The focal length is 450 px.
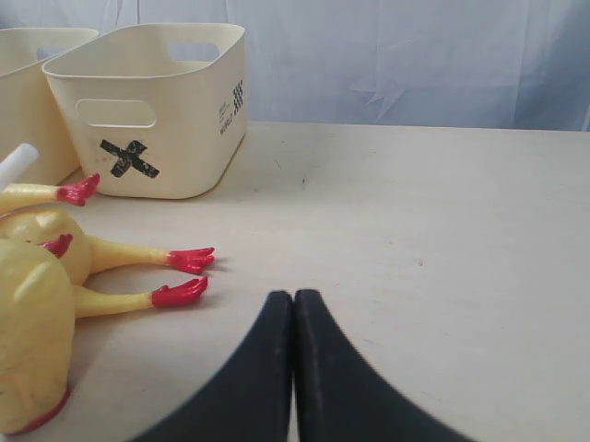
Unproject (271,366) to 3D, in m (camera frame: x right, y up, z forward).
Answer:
(-0.004, -0.029, 0.080)

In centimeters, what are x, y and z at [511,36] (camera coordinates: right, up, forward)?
(31.9, 24.4, 67.2)

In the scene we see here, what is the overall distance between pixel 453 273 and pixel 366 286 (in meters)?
0.079

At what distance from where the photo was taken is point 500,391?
30.2cm

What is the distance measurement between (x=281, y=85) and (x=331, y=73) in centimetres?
9.1

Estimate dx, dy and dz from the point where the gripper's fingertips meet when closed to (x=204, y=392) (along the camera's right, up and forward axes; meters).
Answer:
(-0.014, 0.002, -0.048)

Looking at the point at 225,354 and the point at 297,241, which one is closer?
the point at 225,354

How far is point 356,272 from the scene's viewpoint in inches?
15.88

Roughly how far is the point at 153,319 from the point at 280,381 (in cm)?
31.4

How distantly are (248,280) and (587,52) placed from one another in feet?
1.954

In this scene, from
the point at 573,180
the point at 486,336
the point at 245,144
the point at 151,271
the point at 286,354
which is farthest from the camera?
the point at 245,144

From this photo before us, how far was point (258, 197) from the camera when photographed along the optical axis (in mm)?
512

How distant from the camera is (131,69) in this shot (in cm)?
62.8

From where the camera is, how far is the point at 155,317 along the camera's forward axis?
1.196 feet

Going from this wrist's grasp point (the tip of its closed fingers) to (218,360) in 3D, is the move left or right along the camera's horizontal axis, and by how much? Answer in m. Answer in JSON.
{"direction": "left", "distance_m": 0.053}

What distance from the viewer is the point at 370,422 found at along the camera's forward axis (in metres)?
0.062

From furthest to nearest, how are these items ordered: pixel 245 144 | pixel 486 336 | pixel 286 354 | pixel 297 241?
pixel 245 144 > pixel 297 241 > pixel 486 336 > pixel 286 354

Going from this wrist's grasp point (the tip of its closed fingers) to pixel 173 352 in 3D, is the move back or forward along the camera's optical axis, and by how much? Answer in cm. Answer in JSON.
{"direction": "forward", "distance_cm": 21.5}

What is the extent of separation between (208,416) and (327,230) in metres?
0.395

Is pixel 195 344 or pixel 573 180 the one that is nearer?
pixel 195 344

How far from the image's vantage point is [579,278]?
1.280 feet

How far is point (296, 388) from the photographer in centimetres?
10.0

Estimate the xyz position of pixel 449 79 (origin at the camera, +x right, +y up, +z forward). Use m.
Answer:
(0.248, 0.196, 0.727)

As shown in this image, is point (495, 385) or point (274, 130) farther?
point (274, 130)

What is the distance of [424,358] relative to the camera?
0.325 m

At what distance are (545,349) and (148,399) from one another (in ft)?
0.915

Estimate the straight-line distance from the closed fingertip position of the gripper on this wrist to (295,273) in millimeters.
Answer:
285
